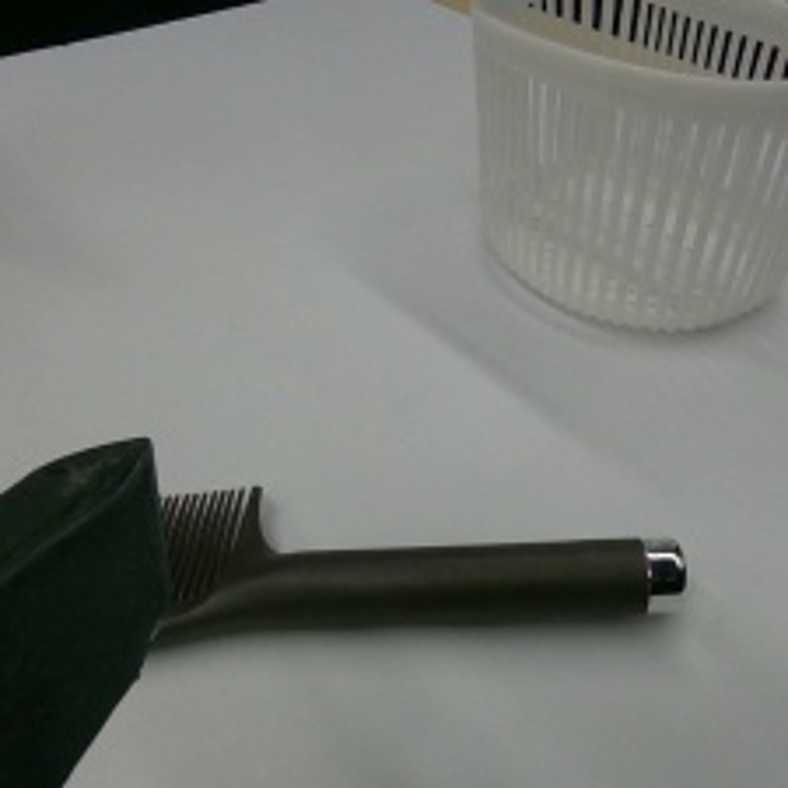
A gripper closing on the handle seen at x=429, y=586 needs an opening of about 1.8 cm.
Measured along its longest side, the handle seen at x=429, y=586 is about 11.5 cm.
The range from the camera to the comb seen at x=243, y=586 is 18.8 cm.
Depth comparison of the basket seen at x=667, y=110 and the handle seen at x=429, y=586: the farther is the basket.
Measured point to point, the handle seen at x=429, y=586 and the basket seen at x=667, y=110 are 14.6 cm apart.
